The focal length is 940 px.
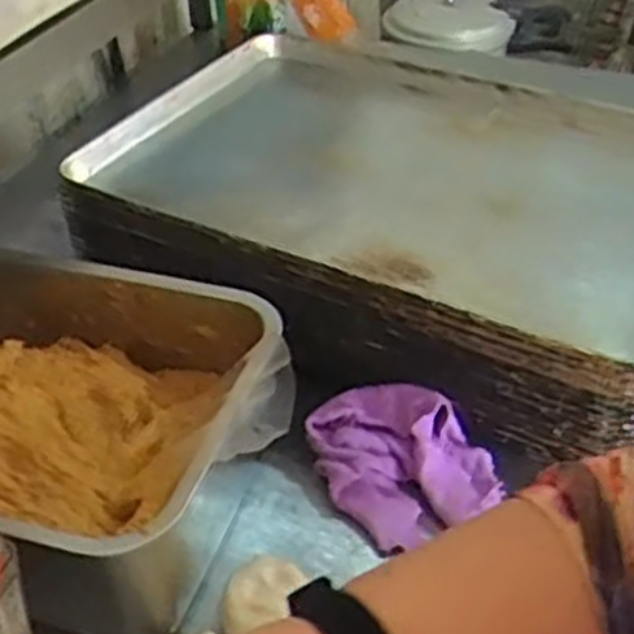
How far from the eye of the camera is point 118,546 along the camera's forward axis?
1.857 ft

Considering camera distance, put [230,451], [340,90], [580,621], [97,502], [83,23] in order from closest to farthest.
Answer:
1. [580,621]
2. [230,451]
3. [97,502]
4. [340,90]
5. [83,23]

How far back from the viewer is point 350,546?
0.735m

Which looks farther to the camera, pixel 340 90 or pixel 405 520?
pixel 340 90

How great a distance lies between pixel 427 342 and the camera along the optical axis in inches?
30.62

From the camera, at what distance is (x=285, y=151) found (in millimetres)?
1033

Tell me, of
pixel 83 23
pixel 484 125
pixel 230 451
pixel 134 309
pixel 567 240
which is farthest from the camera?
pixel 83 23

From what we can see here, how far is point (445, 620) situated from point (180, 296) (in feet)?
1.452

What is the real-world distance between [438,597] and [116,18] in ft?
3.835

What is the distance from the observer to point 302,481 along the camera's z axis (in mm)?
795

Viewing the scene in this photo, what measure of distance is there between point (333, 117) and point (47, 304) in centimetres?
46.0

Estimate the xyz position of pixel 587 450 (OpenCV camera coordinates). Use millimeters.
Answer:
(220, 108, 759)

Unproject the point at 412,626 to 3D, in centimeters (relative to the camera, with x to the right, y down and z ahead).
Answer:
(3.7, 11.9, 36.2)

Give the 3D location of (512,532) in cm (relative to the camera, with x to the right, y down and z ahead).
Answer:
(7.9, 8.7, 37.7)

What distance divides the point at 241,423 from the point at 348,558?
0.610 ft

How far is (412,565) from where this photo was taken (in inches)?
14.74

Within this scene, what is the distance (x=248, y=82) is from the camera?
113.3cm

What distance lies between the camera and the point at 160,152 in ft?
3.296

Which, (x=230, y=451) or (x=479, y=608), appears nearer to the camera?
(x=479, y=608)

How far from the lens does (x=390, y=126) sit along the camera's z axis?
1063 mm

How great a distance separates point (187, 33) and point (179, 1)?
8.9 centimetres

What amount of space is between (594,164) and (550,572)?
0.686 metres

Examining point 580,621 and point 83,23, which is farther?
point 83,23
